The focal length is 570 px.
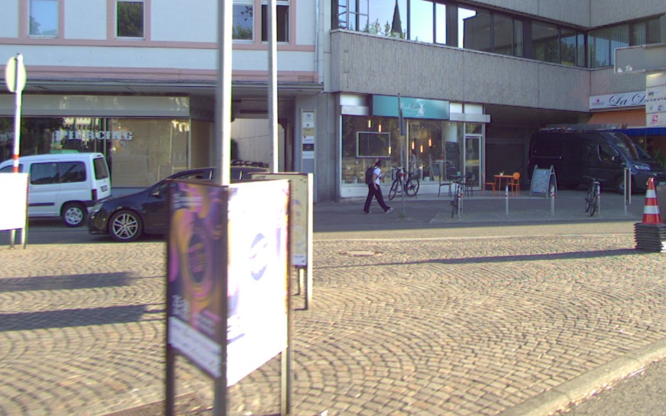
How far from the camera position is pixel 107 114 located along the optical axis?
18.1 metres

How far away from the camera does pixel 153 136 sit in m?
18.4

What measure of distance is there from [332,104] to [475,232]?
8.48 metres

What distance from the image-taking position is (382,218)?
15.6m

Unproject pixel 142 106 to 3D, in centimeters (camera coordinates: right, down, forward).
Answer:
(-612, -315, 1804)

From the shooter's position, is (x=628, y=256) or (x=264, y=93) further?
(x=264, y=93)

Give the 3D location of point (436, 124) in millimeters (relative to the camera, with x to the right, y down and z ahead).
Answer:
(4606, -3562, 25130)

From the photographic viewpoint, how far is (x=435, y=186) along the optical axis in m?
21.8

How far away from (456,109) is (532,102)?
4.36 meters

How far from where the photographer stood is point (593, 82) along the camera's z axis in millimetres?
26717

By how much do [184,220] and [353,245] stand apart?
3648 mm

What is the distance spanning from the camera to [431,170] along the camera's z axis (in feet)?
72.1

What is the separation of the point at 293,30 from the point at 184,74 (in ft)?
12.7

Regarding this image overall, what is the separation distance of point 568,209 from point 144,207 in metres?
12.5

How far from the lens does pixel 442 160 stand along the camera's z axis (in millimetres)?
22251

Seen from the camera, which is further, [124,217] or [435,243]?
[124,217]

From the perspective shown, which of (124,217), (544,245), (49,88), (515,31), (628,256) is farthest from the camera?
(515,31)

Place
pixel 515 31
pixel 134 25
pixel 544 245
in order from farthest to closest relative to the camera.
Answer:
1. pixel 515 31
2. pixel 134 25
3. pixel 544 245

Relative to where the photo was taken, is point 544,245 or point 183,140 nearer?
point 544,245

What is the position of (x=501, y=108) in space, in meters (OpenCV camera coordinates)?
(7.54, -4.29, 25.36)

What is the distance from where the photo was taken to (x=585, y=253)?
8.91m

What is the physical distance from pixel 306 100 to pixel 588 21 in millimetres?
15711

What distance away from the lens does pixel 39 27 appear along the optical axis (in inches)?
702
